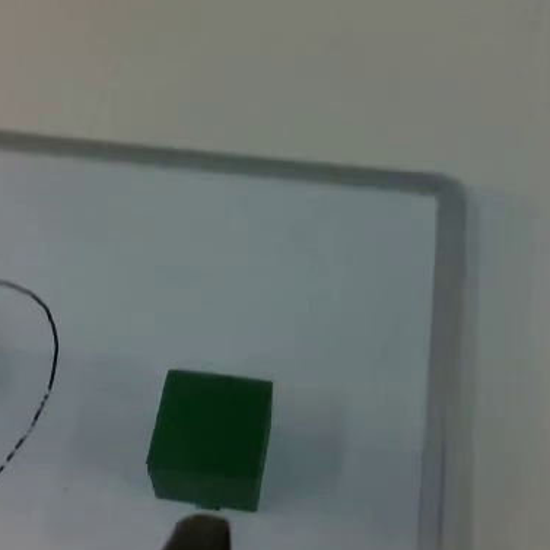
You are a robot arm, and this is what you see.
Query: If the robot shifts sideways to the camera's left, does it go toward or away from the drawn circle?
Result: toward
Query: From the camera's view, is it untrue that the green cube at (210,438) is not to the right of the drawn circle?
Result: yes
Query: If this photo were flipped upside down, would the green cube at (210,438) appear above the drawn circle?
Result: yes
